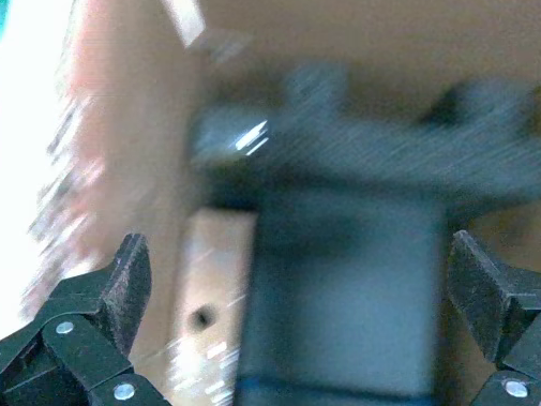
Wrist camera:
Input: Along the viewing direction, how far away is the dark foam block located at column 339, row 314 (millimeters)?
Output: 402 millimeters
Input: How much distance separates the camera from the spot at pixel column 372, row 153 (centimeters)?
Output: 32.4 centimeters
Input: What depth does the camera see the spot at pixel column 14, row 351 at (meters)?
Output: 0.098 meters
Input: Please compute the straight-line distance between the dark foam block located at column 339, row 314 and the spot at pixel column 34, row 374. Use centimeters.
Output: 33.1 centimeters
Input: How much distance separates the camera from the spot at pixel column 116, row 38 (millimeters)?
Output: 229 millimeters
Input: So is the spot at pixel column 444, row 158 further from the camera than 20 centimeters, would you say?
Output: Yes
